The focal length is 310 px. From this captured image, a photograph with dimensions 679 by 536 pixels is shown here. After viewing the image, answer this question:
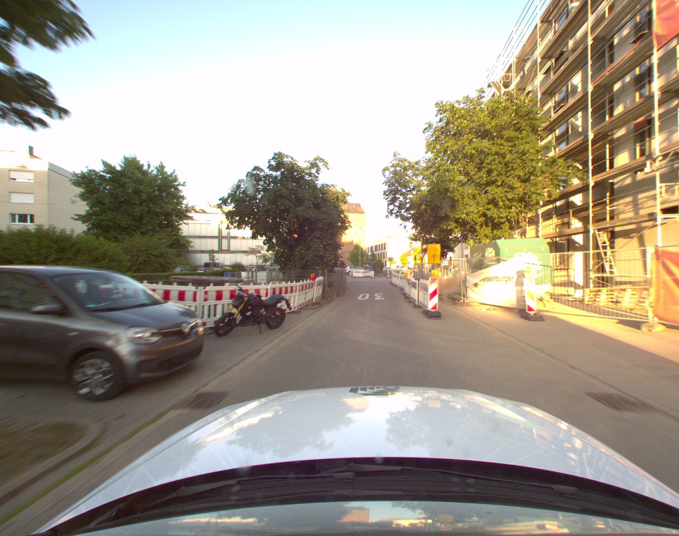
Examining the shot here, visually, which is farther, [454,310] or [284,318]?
[454,310]

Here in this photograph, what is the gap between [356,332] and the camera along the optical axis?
741cm

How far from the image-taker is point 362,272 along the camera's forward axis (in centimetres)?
4955

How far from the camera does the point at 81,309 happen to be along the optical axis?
4.13 meters

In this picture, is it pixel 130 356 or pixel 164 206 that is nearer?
pixel 130 356

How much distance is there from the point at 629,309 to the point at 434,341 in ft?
29.6

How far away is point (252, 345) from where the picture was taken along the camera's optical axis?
21.9 feet

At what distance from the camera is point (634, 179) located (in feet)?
36.9

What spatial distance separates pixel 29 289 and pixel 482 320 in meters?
9.56

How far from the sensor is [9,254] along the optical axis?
37.7 ft

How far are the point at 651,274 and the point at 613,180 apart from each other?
7786 mm

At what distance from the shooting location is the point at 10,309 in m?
4.20

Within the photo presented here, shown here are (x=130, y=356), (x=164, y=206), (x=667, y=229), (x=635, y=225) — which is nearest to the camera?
(x=130, y=356)

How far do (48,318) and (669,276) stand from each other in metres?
11.2

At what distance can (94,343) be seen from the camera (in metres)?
3.93

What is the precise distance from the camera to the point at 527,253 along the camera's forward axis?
11046 mm

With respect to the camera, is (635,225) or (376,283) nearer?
(635,225)

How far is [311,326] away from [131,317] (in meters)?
4.97

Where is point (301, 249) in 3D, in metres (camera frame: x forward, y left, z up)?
(15.75, 1.78, 0.90)

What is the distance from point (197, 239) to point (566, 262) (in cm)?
8304

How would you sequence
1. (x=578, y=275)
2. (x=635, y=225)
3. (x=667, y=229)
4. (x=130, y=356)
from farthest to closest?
(x=578, y=275) > (x=635, y=225) > (x=667, y=229) > (x=130, y=356)

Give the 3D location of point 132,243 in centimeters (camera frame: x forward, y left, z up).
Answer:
(2392, 1459, 170)

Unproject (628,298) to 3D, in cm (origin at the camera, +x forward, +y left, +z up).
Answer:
(1016, -1047, -111)
